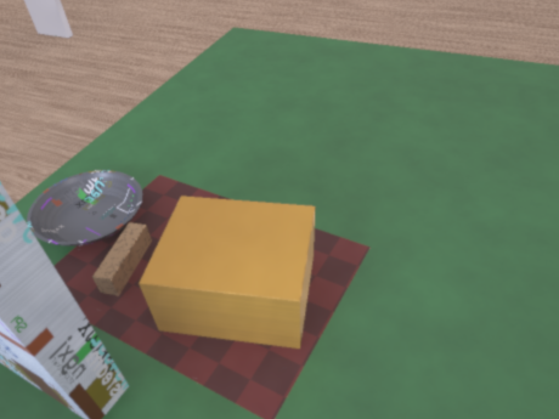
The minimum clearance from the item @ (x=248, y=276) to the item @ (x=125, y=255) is 0.049 m.
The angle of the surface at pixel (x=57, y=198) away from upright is 44°.
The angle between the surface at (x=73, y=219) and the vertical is 90°.
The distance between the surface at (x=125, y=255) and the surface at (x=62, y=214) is 0.144 m.
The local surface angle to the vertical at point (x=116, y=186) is 46°.
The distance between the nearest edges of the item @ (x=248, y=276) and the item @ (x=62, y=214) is 0.073 m.
